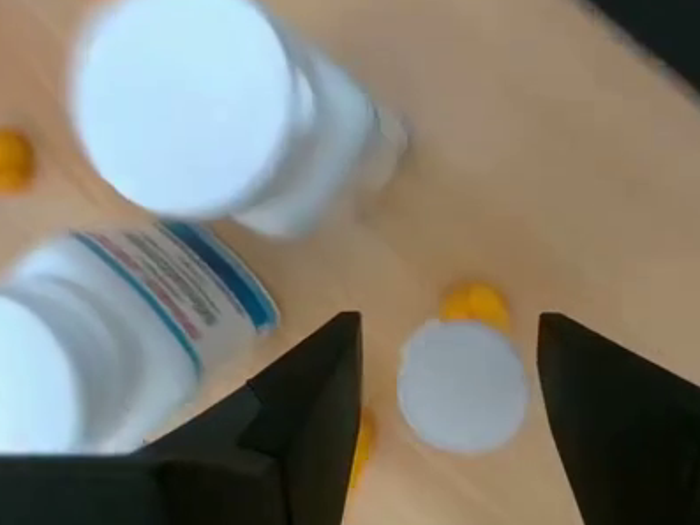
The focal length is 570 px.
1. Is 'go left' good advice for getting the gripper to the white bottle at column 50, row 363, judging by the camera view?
yes
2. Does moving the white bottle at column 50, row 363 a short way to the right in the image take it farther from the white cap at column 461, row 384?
no
